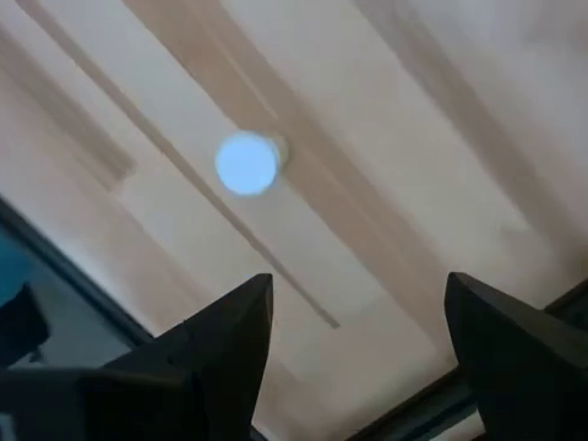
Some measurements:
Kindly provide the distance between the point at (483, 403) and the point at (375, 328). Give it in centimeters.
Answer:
18.0 centimeters
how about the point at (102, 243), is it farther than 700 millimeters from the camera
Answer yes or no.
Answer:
no
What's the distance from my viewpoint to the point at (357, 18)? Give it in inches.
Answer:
8.3 inches
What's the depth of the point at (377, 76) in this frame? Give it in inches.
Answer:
8.6 inches
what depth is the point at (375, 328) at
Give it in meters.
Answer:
0.260 meters
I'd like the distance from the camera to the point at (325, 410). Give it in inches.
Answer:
11.2 inches
